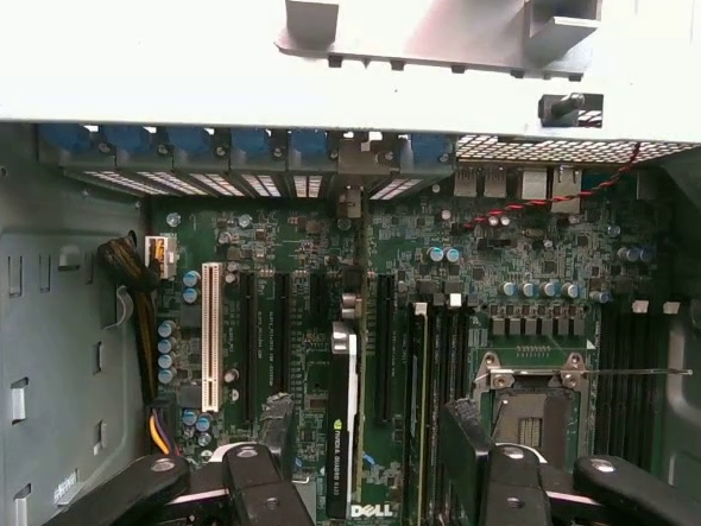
What's the range from the camera to pixel [639, 95]? I need it in cm. Reply in plain English.

Somewhere near 13.9 cm.

Tell me which of pixel [660, 442] and pixel [689, 173] sits nearer to the lens. Reply in plain English.

It's pixel [689, 173].

Determine whether pixel [348, 406] or pixel [269, 302] is closer to the camera. Reply in plain English.

Pixel [348, 406] sits closer.

nearer the camera? pixel [522, 361] or pixel [67, 138]
Reply in plain English.

Pixel [67, 138].

How distant is pixel [67, 138] from pixel [689, 173]? I need it in cm. Reply in plain English.

They're about 27.7 cm apart.

Not the pixel distance, the real one: how far is pixel [639, 95] from pixel [522, 361]? I need it in cm. Reply in plain English.

Approximately 19.3 cm.

Distance from pixel [660, 442] to pixel [269, 302]? I need it in cm. Reply in plain English.

It comes to 26.9 cm.

